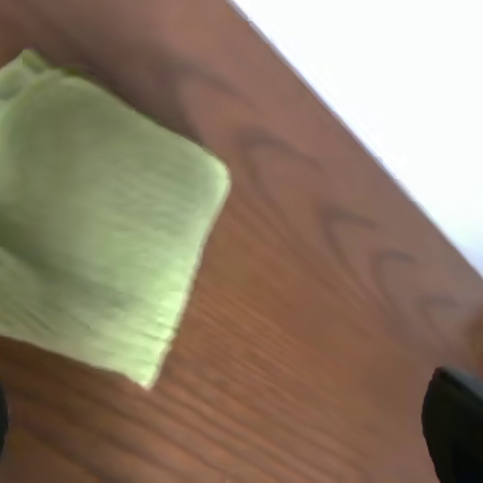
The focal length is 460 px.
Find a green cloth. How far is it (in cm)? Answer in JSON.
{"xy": [48, 231], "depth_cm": 20.5}
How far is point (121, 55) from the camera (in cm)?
29.3
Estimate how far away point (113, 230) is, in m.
0.23
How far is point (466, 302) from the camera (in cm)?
60.3
